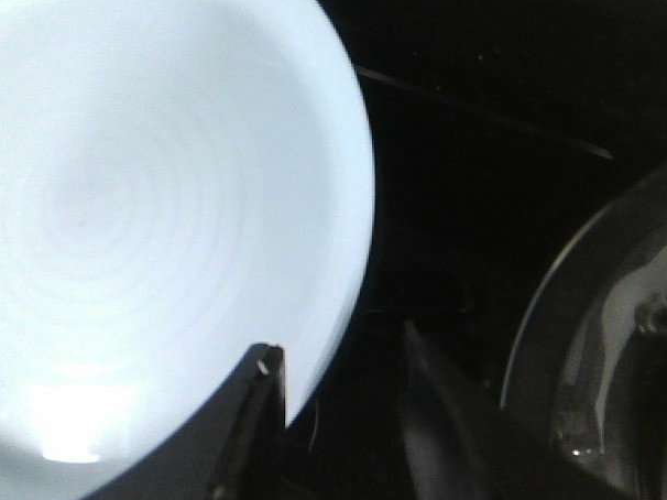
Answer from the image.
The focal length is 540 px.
1. How far is the spot at (148, 224) from me, looking through this camera? A rough figure will do.
around 0.17 m
2. Measure the straight-line distance from pixel (483, 467) to pixel (240, 215). A rough figure will do.
around 0.11 m
3. Compared with pixel (240, 215), is pixel (483, 467) farther from the camera?
no
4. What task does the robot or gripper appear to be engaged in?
Possibly handling dishware
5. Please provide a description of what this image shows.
The image shows a large, round, white dish-like object with faint concentric rings on a dark surface, with a shiny, curved object at the right and blurred dark gripper fingers at the bottom.
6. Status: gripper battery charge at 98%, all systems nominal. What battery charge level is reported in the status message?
98%
7. What's the spatial distance between the spot at (148, 224) and pixel (490, 491)? A rough figure will do.
around 0.14 m
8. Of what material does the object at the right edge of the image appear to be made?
It appears to be made of a clear, shiny material such as glass or transparent plastic.
